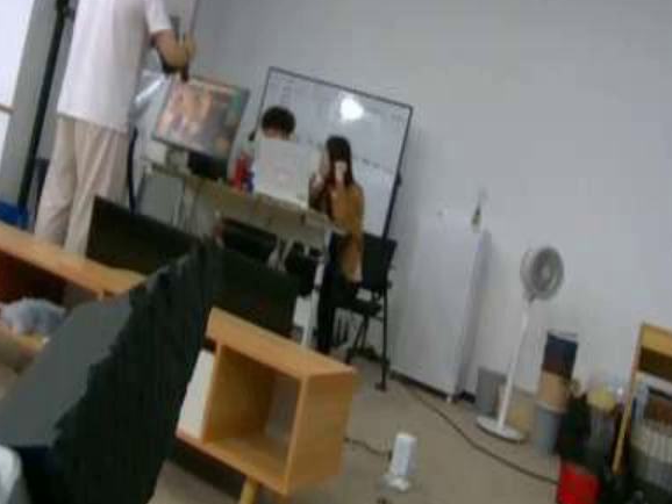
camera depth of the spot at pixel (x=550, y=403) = 353 centimetres
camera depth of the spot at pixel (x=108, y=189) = 280 centimetres
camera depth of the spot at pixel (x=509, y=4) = 452 centimetres
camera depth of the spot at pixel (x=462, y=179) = 455 centimetres
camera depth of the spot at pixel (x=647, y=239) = 387 centimetres
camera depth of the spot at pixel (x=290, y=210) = 304 centimetres
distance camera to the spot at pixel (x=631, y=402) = 299 centimetres
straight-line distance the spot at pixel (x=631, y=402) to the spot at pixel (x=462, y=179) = 200 centimetres
